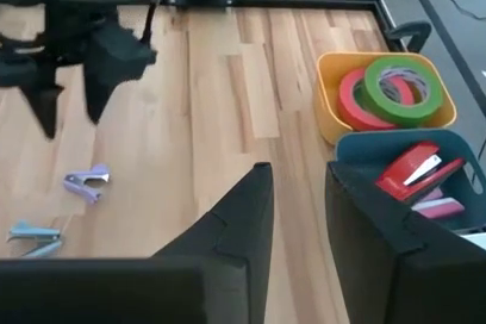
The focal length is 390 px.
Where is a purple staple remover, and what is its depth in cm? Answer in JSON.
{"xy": [74, 181], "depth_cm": 50.4}
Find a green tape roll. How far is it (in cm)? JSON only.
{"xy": [407, 116], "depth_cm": 55.7}
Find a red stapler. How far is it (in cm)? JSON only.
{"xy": [416, 174], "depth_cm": 51.4}
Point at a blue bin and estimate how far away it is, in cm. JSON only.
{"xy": [368, 150], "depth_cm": 55.8}
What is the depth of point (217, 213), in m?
0.07
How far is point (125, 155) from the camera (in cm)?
54.6
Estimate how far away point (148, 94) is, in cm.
61.4
